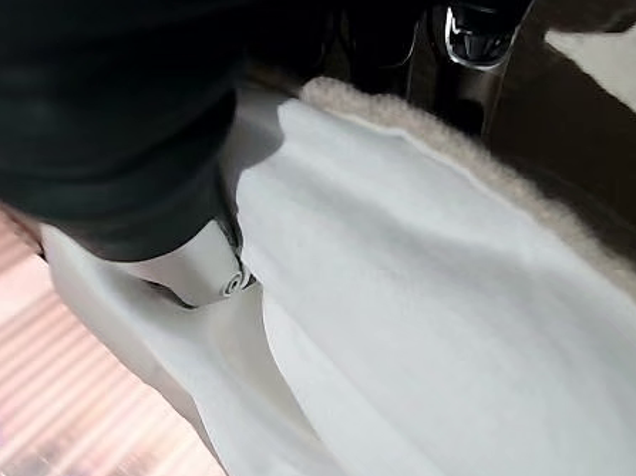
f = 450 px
Which is farther away in this picture, point (157, 422) or point (628, 71)?
point (157, 422)
what is distance of point (162, 455) to the camera
Report lengths in centimeters. Digits only.
98.0
For this image, determine the depth of point (571, 53). Report lengths in centimeters. Digits only.
12.3
Camera-to-point (269, 139) range, in centimeters? Digits only.
7.7
What's the depth to point (292, 269), in centimeters? Digits only.
8.0
